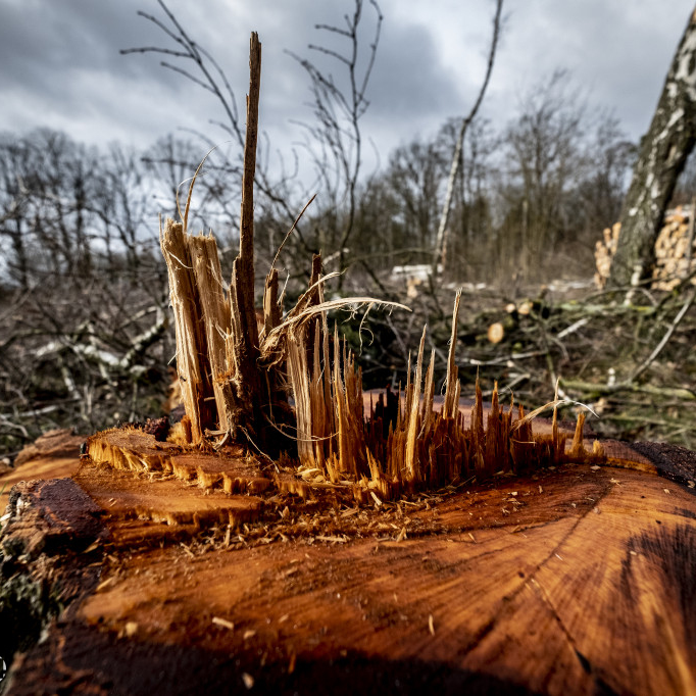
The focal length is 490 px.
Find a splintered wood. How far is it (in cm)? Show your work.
Position in the image: (337, 396)
Opposite edges: (182, 346), (600, 459)
Apparent span = sqrt((600 - 182)**2 + (459 - 346)**2) = 433 px
True span ~ 38.9 cm
Distance = focal length * true span / apparent span = 490 * 38.9 / 433 = 44.0 cm
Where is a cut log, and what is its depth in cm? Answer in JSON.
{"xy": [434, 583], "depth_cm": 29.4}
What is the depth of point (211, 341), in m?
0.461
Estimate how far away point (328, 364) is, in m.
0.440
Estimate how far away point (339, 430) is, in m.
0.428
